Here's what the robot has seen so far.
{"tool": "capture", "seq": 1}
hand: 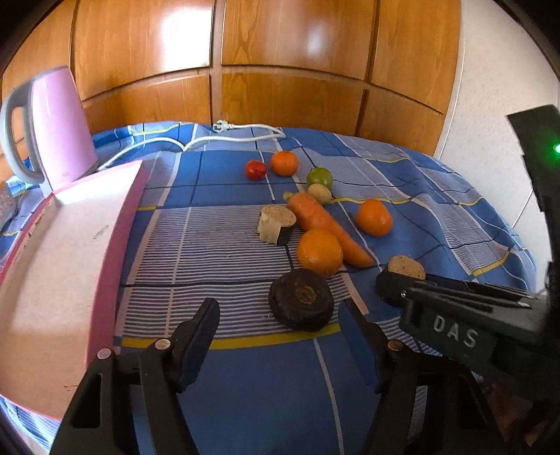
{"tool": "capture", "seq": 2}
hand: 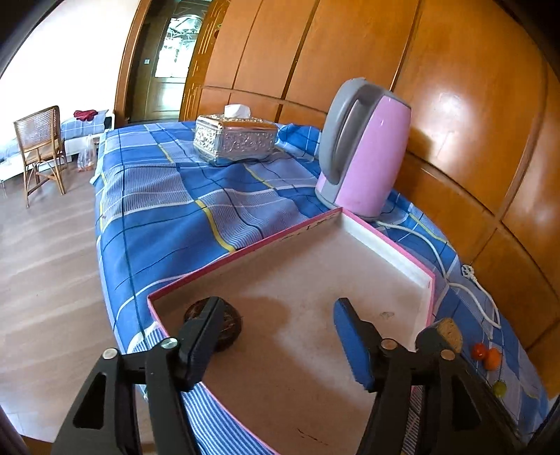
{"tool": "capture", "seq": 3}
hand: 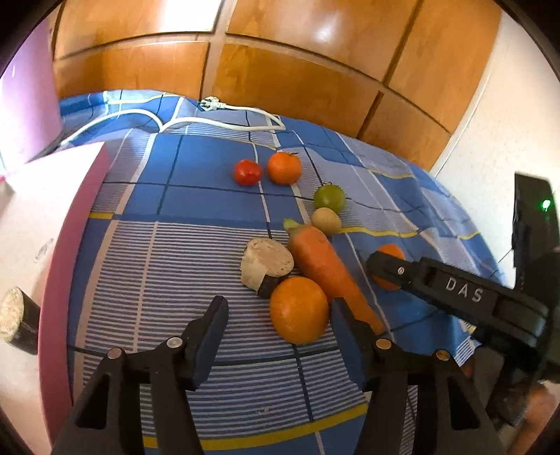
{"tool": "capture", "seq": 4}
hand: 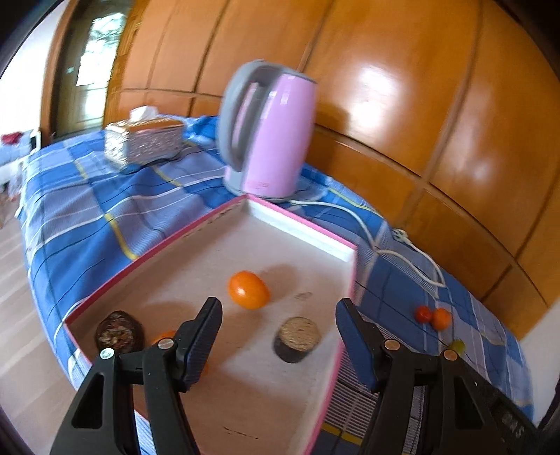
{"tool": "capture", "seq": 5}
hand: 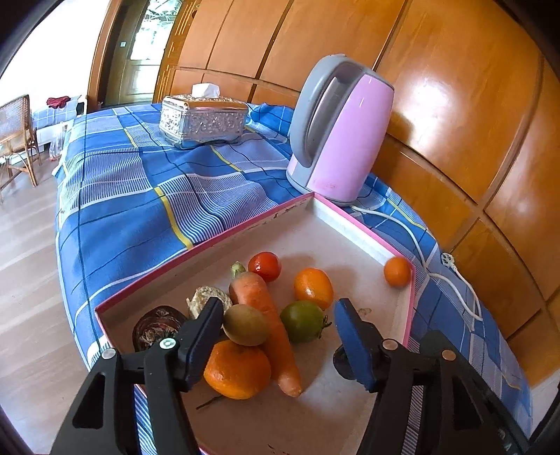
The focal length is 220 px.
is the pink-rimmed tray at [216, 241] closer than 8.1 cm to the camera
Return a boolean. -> False
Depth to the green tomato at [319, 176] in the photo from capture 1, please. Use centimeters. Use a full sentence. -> From the lens, the green tomato at [319, 176] in the photo from capture 1 is about 25.3 cm away.
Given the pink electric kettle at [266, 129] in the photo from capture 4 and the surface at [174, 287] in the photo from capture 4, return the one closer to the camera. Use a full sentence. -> From the camera's viewpoint, the closer of the pink electric kettle at [266, 129] in the photo from capture 4 and the surface at [174, 287] in the photo from capture 4 is the surface at [174, 287] in the photo from capture 4.
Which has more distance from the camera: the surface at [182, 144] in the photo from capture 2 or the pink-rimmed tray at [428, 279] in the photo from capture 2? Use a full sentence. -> When the pink-rimmed tray at [428, 279] in the photo from capture 2 and the surface at [182, 144] in the photo from capture 2 are compared by camera distance, the farther is the surface at [182, 144] in the photo from capture 2.
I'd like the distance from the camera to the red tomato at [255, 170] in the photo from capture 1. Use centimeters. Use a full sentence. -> Relative to the camera, the red tomato at [255, 170] in the photo from capture 1 sits at a depth of 26.7 cm.
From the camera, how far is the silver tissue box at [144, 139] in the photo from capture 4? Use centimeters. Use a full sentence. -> The silver tissue box at [144, 139] in the photo from capture 4 is at a depth of 33.7 cm.
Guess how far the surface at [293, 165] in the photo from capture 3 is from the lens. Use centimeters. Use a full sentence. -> The surface at [293, 165] in the photo from capture 3 is at a depth of 21.9 cm.
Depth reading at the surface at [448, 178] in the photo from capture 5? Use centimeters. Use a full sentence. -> The distance between the lens and the surface at [448, 178] in the photo from capture 5 is 36.1 cm.
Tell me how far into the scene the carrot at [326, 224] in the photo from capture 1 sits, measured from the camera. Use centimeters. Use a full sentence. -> The distance from the camera to the carrot at [326, 224] in the photo from capture 1 comes out to 18.3 cm.
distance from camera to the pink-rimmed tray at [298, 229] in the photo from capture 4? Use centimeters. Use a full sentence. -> The camera is separated from the pink-rimmed tray at [298, 229] in the photo from capture 4 by 31.8 cm.
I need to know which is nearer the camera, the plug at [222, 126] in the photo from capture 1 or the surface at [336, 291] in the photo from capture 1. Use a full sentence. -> Comparing the plug at [222, 126] in the photo from capture 1 and the surface at [336, 291] in the photo from capture 1, the smaller distance from the camera belongs to the surface at [336, 291] in the photo from capture 1.
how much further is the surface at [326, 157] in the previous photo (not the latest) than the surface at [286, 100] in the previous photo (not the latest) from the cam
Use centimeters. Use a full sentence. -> The additional distance from the camera to the surface at [326, 157] in the previous photo (not the latest), beyond the surface at [286, 100] in the previous photo (not the latest), is 22.0 cm.
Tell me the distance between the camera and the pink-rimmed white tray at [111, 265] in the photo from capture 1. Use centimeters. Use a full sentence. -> The pink-rimmed white tray at [111, 265] in the photo from capture 1 appears at a camera distance of 12.4 cm.
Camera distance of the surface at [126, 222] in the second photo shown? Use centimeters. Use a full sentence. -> Measured from the camera, the surface at [126, 222] in the second photo shown is 21.7 cm away.
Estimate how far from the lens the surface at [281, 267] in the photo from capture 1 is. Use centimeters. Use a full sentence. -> Relative to the camera, the surface at [281, 267] in the photo from capture 1 sits at a depth of 17.0 cm.
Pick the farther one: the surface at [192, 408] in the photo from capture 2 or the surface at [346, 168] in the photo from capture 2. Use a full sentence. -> Given the surface at [192, 408] in the photo from capture 2 and the surface at [346, 168] in the photo from capture 2, the farther one from the lens is the surface at [346, 168] in the photo from capture 2.
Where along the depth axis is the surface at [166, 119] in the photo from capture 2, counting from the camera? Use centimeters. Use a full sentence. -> By my estimate, the surface at [166, 119] in the photo from capture 2 is 302.0 cm from the camera.
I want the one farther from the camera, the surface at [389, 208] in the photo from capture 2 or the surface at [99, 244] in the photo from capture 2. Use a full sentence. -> When the surface at [389, 208] in the photo from capture 2 and the surface at [99, 244] in the photo from capture 2 are compared by camera distance, the farther is the surface at [389, 208] in the photo from capture 2.
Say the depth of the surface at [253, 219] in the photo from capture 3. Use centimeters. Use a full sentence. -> The surface at [253, 219] in the photo from capture 3 lies at roughly 18.5 cm from the camera.
